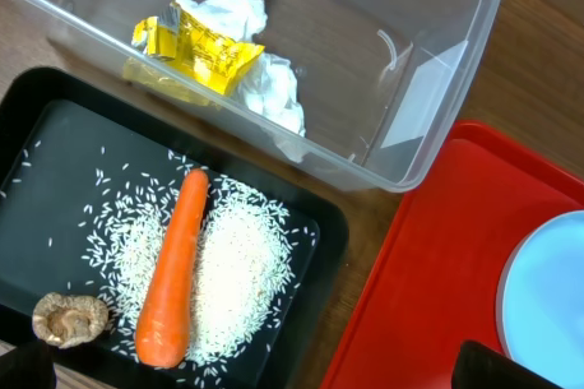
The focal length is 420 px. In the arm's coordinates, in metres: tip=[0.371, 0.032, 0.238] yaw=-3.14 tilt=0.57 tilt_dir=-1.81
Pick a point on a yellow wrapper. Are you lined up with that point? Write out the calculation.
Yellow wrapper: at (214, 59)
Spot straight below the gripper: (207, 284)
Offset right in the picture: about -0.002 m
Offset up in the picture: about 0.162 m
Picture right, in the arm's axes = (cos(yaw), sin(yaw)) = (cos(-3.14), sin(-3.14)) = (-1.000, -0.002)
Picture up, in the arm's axes = (-sin(yaw), cos(yaw)) = (0.002, -1.000)
Move = offset right * picture right + offset up * picture up = -0.002 * (-1.000, -0.002) + 0.162 * (0.002, -1.000) = (0.002, -0.162) m
New position = tip + move = (0.371, 0.032) + (0.002, -0.162) = (0.373, -0.130) m
Distance to move = sqrt(0.002^2 + (-0.162)^2) = 0.162 m
Lined up (within 0.02 m)? 0.162 >= 0.02, so no
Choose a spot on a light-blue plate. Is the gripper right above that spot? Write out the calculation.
Light-blue plate: at (580, 296)
Spot straight below the gripper: (207, 284)
Offset right in the picture: about 0.356 m
Offset up in the picture: about -0.011 m
Picture right, in the arm's axes = (cos(yaw), sin(yaw)) = (cos(-3.14), sin(-3.14)) = (-1.000, -0.002)
Picture up, in the arm's axes = (-sin(yaw), cos(yaw)) = (0.002, -1.000)
Move = offset right * picture right + offset up * picture up = 0.356 * (-1.000, -0.002) + (-0.011) * (0.002, -1.000) = (-0.356, 0.010) m
New position = tip + move = (0.371, 0.032) + (-0.356, 0.010) = (0.015, 0.042) m
Distance to move = sqrt((-0.356)^2 + 0.010^2) = 0.356 m
Lined up (within 0.02 m)? 0.356 >= 0.02, so no
